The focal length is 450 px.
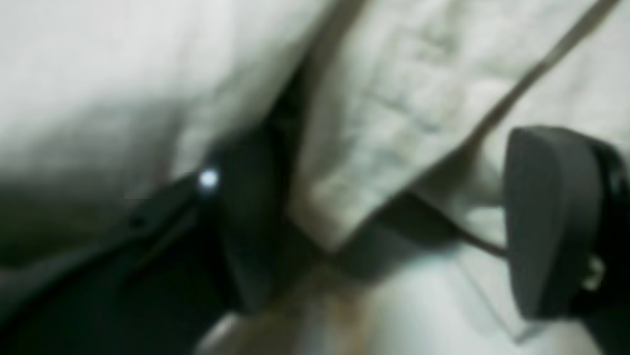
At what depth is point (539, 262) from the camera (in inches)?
3.16

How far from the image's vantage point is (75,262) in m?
0.069

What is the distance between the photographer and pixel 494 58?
0.122 metres

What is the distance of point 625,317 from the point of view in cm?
7.0

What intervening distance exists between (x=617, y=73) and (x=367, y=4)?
75 millimetres

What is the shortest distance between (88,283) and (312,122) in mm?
69

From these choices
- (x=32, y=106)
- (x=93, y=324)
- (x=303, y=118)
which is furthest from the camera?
(x=303, y=118)

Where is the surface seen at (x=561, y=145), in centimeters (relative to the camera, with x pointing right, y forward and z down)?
(4.5, 7.6, -0.6)

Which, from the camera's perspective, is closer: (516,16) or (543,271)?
(543,271)

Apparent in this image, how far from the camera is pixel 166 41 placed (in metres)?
0.098

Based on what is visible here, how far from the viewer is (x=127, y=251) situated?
0.074m

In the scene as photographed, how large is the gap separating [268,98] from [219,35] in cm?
1.6

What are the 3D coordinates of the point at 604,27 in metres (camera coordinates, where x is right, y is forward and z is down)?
(0.087, 0.124, -0.046)

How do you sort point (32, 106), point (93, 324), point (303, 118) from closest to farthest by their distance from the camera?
point (93, 324) → point (32, 106) → point (303, 118)

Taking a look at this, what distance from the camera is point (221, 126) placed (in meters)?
0.100

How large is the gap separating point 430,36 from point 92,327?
0.099 meters

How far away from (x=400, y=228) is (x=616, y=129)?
0.074 metres

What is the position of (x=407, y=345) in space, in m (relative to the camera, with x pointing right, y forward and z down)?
(0.030, 0.141, 0.053)

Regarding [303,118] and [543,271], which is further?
[303,118]

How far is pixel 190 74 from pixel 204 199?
27 mm

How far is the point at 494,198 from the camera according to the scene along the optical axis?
131 millimetres

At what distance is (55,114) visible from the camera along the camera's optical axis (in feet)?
0.311
